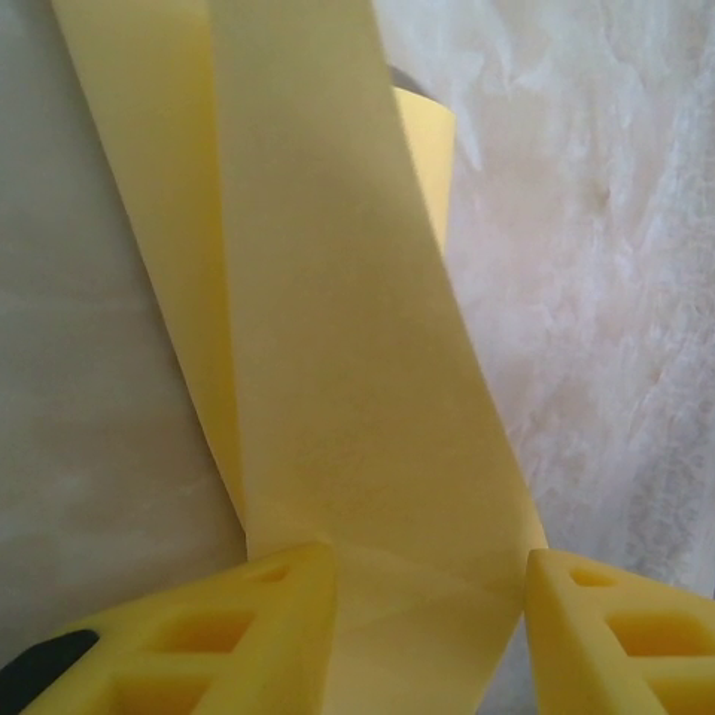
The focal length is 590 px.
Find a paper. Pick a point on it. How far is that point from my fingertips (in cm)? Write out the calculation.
Where the fingertips would meet: pixel (431, 576), depth ~ 9.4 cm
Paper: pixel (328, 349), depth ~ 8.4 cm
Forward = object depth - fingertip depth = 8.4 - 9.4 = -1.0 cm
Right of the fingertips ~ -1.5 cm
Down from the fingertips ~ -3.6 cm
Total distance = sqrt(forward**2 + right**2 + down**2) = sqrt((-1.0)**2 + (-1.5)**2 + (-3.6)**2) = 4.0 cm
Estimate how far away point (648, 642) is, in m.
0.072
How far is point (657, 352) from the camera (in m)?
0.284
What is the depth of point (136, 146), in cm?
7.4
